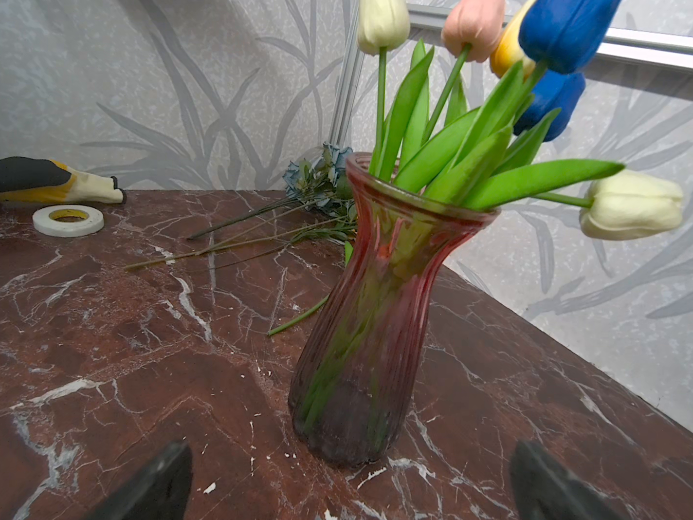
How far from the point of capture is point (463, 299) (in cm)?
56.3

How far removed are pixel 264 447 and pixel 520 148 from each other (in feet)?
0.90

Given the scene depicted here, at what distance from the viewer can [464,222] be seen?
173 millimetres

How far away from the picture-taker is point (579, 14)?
137 millimetres

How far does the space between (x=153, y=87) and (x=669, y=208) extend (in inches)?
28.68

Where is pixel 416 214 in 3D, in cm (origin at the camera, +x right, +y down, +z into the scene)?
(3.6, -2.2, 17.2)

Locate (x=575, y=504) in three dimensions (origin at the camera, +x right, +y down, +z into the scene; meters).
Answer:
(0.047, 0.047, 0.067)

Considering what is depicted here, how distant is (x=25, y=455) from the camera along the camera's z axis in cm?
21.8

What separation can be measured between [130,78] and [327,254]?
0.45 meters

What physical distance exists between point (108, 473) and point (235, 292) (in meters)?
0.22

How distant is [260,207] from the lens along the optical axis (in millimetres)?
661

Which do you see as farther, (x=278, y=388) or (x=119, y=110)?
(x=119, y=110)

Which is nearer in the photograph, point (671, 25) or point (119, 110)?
point (671, 25)

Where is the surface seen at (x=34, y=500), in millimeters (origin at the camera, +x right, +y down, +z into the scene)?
(-193, 139, 199)

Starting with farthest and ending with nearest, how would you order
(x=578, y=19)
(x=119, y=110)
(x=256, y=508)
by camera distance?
1. (x=119, y=110)
2. (x=256, y=508)
3. (x=578, y=19)

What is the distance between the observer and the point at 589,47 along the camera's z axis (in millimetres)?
143

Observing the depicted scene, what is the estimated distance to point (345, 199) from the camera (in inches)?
25.99

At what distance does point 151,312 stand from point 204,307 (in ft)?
0.17

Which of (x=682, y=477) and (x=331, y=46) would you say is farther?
(x=331, y=46)

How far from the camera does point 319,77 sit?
2.627 feet

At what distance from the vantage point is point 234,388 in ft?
0.99

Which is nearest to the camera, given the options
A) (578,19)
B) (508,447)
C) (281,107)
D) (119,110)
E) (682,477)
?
(578,19)

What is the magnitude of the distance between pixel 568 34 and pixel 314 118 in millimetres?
765
